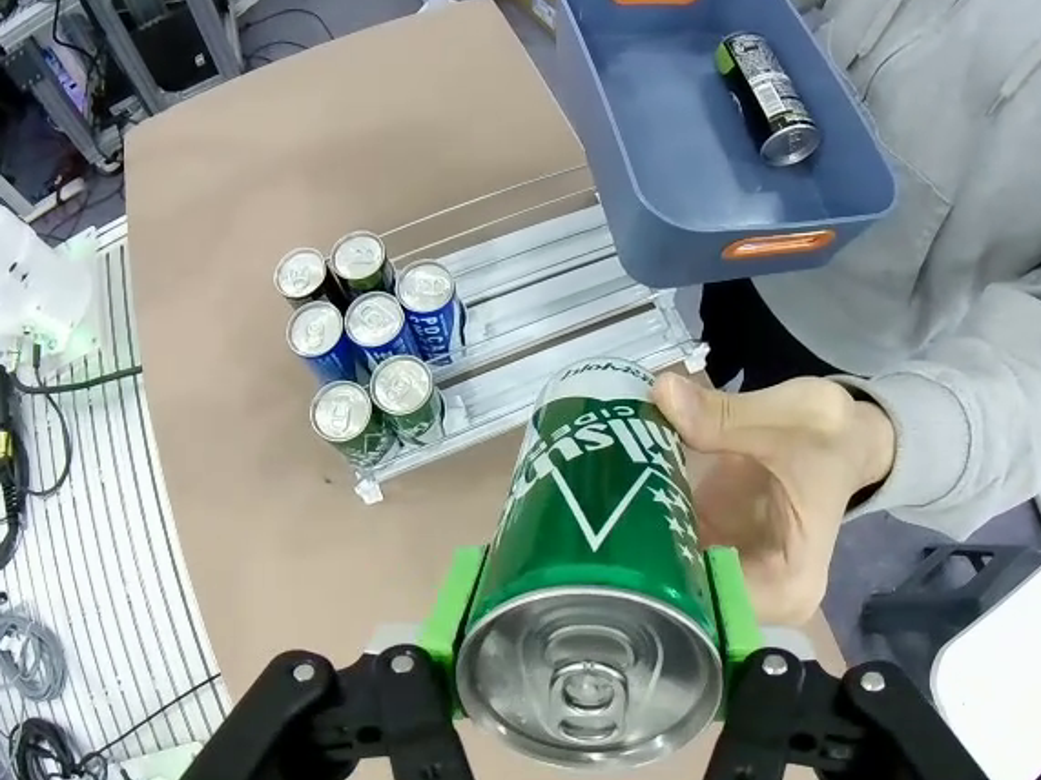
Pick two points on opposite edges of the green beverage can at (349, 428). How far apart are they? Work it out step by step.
Actual span ≈ 4.5 cm
Endpoints: (333, 445), (372, 406)
Span in pixels = sqrt((372 - 333)^2 + (445 - 406)^2) = 55 px
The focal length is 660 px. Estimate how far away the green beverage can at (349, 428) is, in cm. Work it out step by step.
Distance = focal length * actual span / span in pixels = 660 * 4.5 / 55 = 54.0 cm
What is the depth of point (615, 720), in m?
0.115
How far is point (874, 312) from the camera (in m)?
0.605
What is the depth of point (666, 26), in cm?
51.4
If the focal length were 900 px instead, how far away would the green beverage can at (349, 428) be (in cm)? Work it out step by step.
Distance = focal length * actual span / span in pixels = 900 * 4.5 / 55 = 73.6 cm
